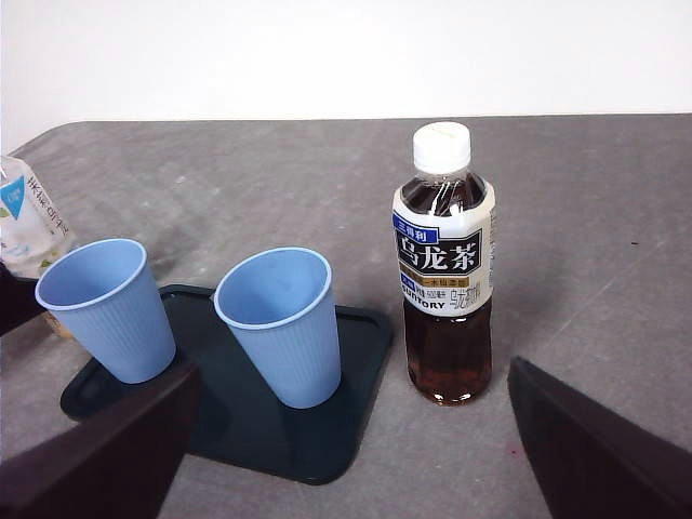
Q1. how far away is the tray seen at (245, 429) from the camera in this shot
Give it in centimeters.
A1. 37.7 centimeters or so.

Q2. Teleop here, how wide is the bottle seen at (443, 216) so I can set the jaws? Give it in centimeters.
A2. 5.6 centimeters wide.

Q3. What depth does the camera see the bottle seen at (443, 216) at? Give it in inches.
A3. It's 10.5 inches away.

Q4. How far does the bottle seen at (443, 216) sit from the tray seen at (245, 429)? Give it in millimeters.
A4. It's about 233 millimeters.

